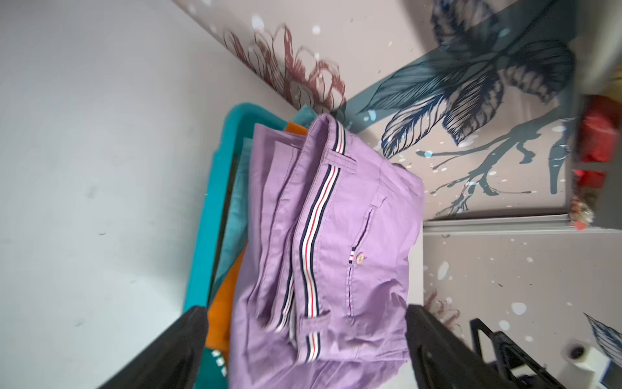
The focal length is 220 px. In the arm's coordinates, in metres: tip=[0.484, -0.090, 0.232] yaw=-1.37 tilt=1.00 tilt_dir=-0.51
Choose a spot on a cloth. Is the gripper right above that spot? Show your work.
Cloth: at (335, 206)
Where the gripper would land: (204, 281)
Gap right in the picture ≈ 0.106 m
Gap up in the picture ≈ 0.063 m
Picture right, in the arm's axes = (cos(yaw), sin(yaw)) = (cos(-1.37), sin(-1.37)) = (0.199, -0.980)
Picture up, in the arm's axes = (-sin(yaw), cos(yaw)) = (0.980, 0.199)
Move = gap right × picture right + gap up × picture up = 0.106 × (0.199, -0.980) + 0.063 × (0.980, 0.199) = (0.083, -0.091) m
New position = tip + move = (0.484, -0.090) + (0.083, -0.091) = (0.567, -0.181) m
Length of the move = √(0.083² + (-0.091)²) = 0.123 m
Lined up (within 0.02 m)? 0.123 ≥ 0.02, so no
